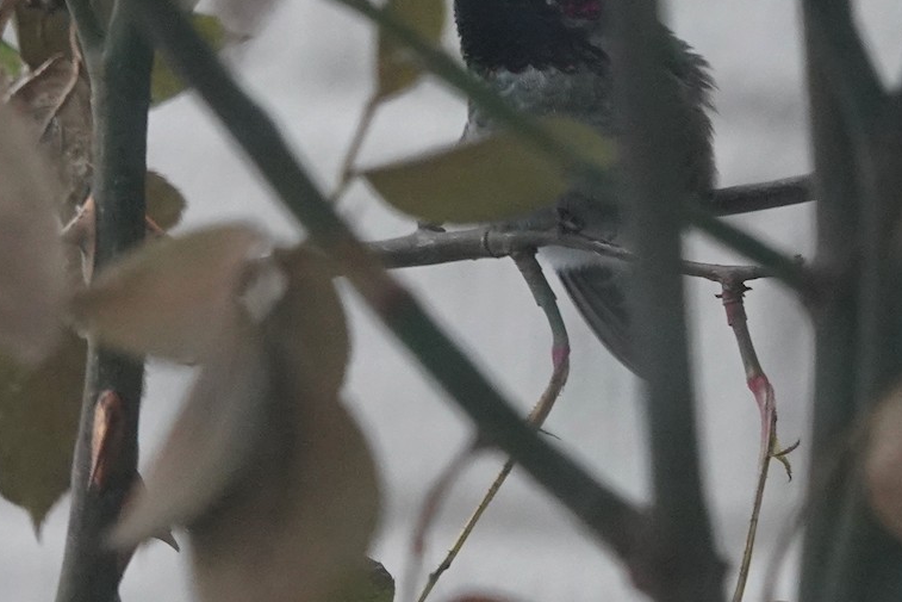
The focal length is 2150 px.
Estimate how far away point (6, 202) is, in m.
0.171
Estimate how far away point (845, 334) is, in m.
0.179
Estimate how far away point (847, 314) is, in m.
0.179
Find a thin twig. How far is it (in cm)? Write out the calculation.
Position in the image: (522, 241)
Edges: (365, 243), (767, 272)
Apparent size = sqrt((767 - 365)^2 + (272 - 243)^2) = 403 px
True size ≈ 5.8 cm
Distance from the camera = focal length * true size / apparent size = 2150 * 5.8 / 403 = 30.9 cm
